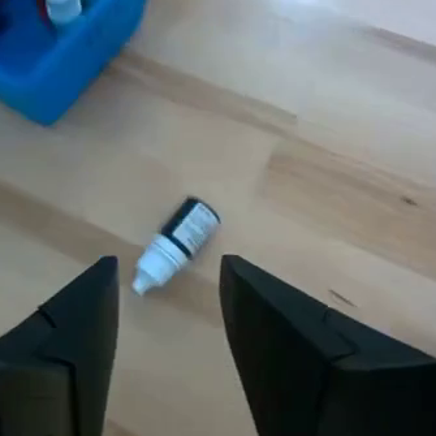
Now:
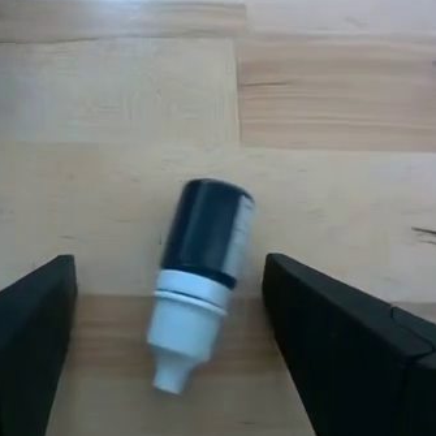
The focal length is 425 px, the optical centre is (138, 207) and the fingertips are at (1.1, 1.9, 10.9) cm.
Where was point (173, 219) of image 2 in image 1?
[174, 213]
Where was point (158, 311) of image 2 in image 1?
[147, 251]
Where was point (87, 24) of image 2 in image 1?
[199, 96]
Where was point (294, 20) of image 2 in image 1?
[325, 139]
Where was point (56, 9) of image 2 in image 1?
[184, 80]
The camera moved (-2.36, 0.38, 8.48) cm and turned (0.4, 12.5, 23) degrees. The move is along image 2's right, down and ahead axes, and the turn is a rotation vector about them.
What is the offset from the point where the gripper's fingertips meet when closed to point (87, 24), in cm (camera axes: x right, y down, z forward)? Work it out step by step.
Match in image 1: (199, 96)
Lens distortion: small
With the camera's turn undone = (199, 96) rotated by (-0.4, -12.5, -23) degrees = (61, 102)
Parallax in y = 102 - 24 = 78 px
Pixels from centre = 102 - 207 = -105 px
Depth = (focal length * move down - pixels from centre * move ahead) / parallax = (425 * 0.38 - (-105) * 8.48) / 78 = (161.5 - (-890.4)) / 78 = 1051.9 / 78 = 13.5 cm
Right of the camera = (x - centre x) * depth / focal length = (87 - 138) * 13.5 / 425 = -1.6 cm
Down from the camera = (y - centre y) * depth / focal length = (24 - 207) * 13.5 / 425 = -5.8 cm
Offset = (right, down, depth) - fingertips = (-1.6, -5.8, 13.5) - (1.1, 1.9, 10.9) = (-2.7, -7.7, 2.6) cm
Between the fingers? no
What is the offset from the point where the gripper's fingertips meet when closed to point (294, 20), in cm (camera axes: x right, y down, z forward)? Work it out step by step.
Match in image 1: (325, 139)
Lens distortion: small
With the camera's turn undone = (325, 139) rotated by (-0.4, -12.5, -23) degrees = (187, 100)
Parallax in x = 187 - 294 = -107 px
Pixels from centre = 187 - 138 = 49 px
Depth = (focal length * move right - pixels from centre * move ahead) / parallax = (425 * (-2.36) - 49 * 8.48) / (-107) = (-1003 - 415.52) / (-107) = -1418.52 / (-107) = 13.3 cm
Right of the camera = (x - centre x) * depth / focal length = (294 - 138) * 13.3 / 425 = 4.9 cm
Down from the camera = (y - centre y) * depth / focal length = (20 - 207) * 13.3 / 425 = -5.9 cm
Offset = (right, down, depth) - fingertips = (4.9, -5.9, 13.3) - (1.1, 1.9, 10.9) = (3.8, -7.8, 2.4) cm
Between the fingers? no
